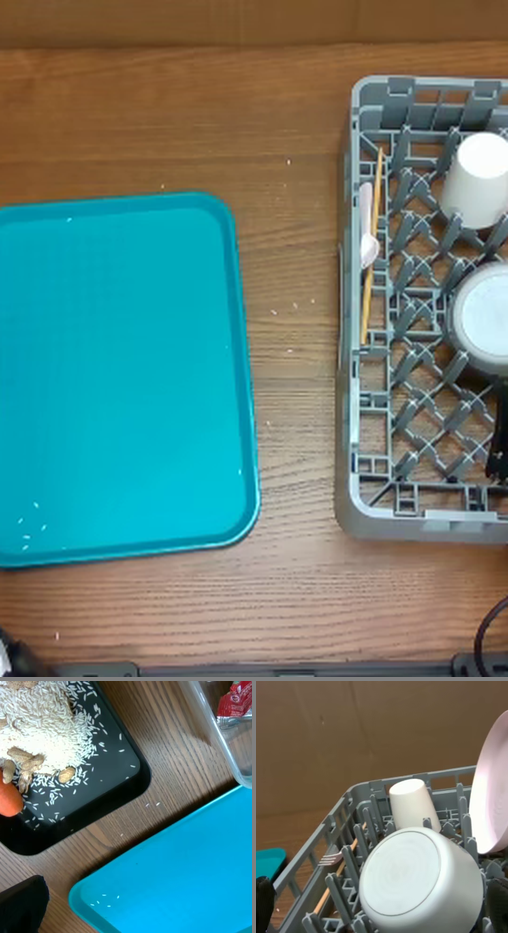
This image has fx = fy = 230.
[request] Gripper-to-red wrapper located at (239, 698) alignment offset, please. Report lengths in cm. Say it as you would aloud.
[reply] Eight centimetres right, seven centimetres up.
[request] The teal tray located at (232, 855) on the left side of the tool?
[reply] Nope.
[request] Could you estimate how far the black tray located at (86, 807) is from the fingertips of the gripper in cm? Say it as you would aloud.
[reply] Twenty-one centimetres.
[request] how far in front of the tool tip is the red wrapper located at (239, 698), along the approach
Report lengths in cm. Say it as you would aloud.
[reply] Sixteen centimetres.
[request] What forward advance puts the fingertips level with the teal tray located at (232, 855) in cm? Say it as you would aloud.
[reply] Twenty-one centimetres.
